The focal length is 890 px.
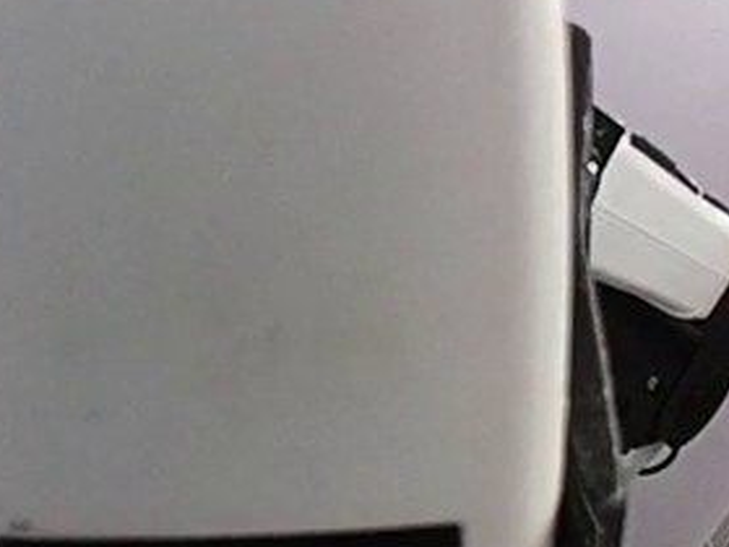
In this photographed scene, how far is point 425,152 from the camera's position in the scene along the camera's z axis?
0.203ft

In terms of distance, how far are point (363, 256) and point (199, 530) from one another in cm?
2.7

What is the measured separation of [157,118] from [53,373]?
2.2 centimetres

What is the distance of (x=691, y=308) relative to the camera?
39.7 centimetres

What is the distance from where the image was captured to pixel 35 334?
0.210 feet

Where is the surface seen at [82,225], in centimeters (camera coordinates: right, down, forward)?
(-2.0, -0.3, 6.2)

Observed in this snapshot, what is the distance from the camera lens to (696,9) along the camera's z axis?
68.6 centimetres

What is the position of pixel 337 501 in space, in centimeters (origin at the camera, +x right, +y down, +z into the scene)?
(-0.2, 1.8, 7.0)

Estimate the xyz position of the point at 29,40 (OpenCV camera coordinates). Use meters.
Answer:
(-0.023, -0.016, 0.057)

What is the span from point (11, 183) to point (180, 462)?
0.025m

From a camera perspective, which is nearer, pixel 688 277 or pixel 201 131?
pixel 201 131

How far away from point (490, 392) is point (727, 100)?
0.716 m

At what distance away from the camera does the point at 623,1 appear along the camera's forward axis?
2.259ft

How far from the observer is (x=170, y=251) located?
2.47 inches

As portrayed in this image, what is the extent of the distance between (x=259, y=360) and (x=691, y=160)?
715 millimetres

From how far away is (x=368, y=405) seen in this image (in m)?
0.068

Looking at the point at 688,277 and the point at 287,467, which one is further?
the point at 688,277

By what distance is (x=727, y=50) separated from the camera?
69.2cm

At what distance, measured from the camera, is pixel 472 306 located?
6.6 centimetres
